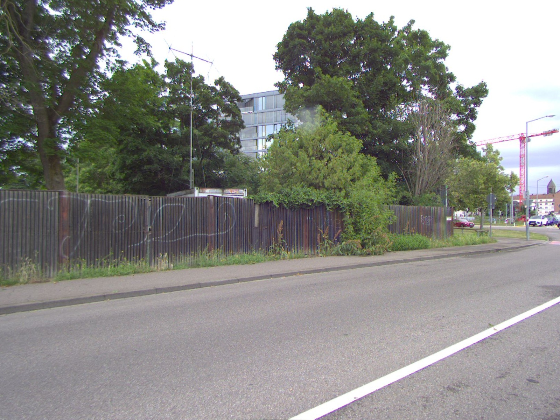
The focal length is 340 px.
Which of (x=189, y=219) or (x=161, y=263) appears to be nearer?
(x=161, y=263)

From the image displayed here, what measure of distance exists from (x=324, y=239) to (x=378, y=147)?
9.66 m

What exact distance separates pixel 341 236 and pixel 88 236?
9276mm

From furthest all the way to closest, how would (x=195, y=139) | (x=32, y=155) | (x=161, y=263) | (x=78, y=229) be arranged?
(x=195, y=139)
(x=32, y=155)
(x=161, y=263)
(x=78, y=229)

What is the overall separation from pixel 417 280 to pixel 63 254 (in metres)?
8.57

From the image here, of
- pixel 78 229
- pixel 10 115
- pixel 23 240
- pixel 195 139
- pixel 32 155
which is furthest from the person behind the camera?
pixel 195 139

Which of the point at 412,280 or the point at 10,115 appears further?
the point at 10,115

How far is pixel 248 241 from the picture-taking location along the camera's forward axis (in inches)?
459

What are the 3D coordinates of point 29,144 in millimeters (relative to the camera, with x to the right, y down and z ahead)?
(-13274, -3338, 17921)

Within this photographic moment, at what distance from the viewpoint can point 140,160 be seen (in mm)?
30701

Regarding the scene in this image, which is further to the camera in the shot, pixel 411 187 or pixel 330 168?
pixel 411 187

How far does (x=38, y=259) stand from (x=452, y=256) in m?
13.3

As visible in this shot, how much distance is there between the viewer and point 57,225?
826 cm

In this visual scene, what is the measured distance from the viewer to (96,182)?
42.3 m

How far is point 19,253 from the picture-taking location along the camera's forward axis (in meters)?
7.77

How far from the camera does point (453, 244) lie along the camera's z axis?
56.6 ft

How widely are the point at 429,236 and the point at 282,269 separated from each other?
470 inches

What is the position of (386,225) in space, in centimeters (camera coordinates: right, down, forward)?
(506, 70, 1653)

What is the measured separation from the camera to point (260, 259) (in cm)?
1099

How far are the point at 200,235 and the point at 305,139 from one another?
7.77 metres

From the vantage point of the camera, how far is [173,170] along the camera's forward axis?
27623mm

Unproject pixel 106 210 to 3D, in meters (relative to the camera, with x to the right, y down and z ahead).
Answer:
(-4.50, 0.02, 8.80)

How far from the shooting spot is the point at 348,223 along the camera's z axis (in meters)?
14.3
